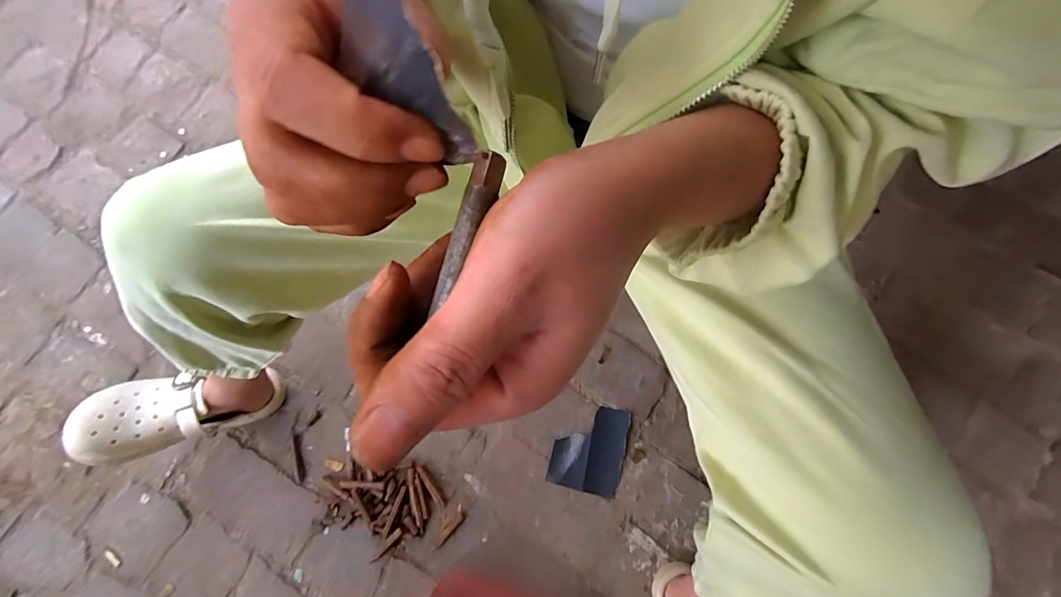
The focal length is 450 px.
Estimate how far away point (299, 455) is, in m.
0.730
